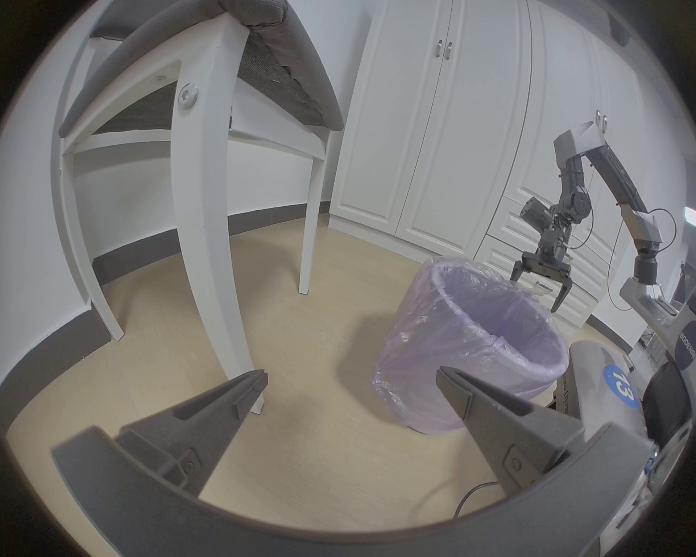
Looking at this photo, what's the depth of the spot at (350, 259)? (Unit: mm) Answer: Maybe 793 millimeters.
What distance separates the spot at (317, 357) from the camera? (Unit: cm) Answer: Around 36.5 centimeters.
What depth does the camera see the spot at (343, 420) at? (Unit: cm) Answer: Estimated at 26.7 centimeters.
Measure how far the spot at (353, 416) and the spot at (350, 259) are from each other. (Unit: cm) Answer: Straight line: 60.8 centimeters.
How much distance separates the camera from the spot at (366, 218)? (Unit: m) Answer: The spot at (366, 218) sits about 0.950 meters away.
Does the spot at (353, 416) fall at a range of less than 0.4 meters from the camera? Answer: Yes
